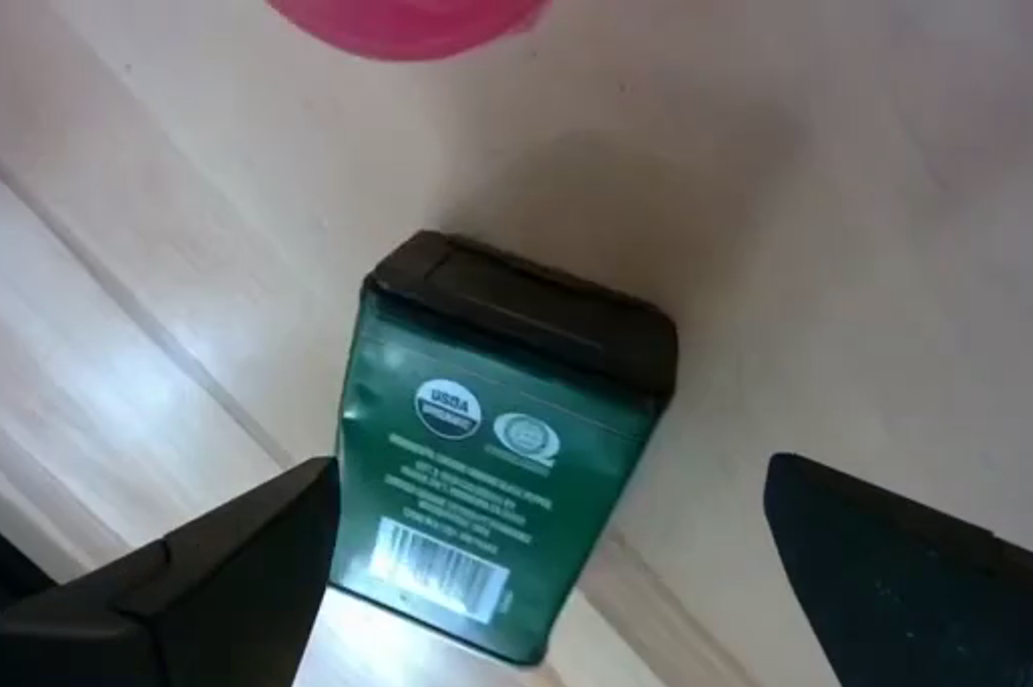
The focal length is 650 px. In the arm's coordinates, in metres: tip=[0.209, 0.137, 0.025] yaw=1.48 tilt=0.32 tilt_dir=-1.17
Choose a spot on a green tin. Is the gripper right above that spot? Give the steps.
Green tin: at (499, 473)
Where the gripper would land: (564, 451)
Error right in the picture: about -0.012 m
Error up in the picture: about -0.008 m
Picture right, in the arm's axes = (cos(yaw), sin(yaw)) = (cos(1.48), sin(1.48)) = (0.091, 0.996)
Picture up, in the arm's axes = (-sin(yaw), cos(yaw)) = (-0.996, 0.091)
Move = error right * picture right + error up * picture up = -0.012 * (0.091, 0.996) + (-0.008) * (-0.996, 0.091) = (0.007, -0.013) m
New position = tip + move = (0.209, 0.137) + (0.007, -0.013) = (0.216, 0.124) m
Distance to move = sqrt(0.007^2 + (-0.013)^2) = 0.015 m
Lined up (within 0.02 m)? 0.015 < 0.02, so yes
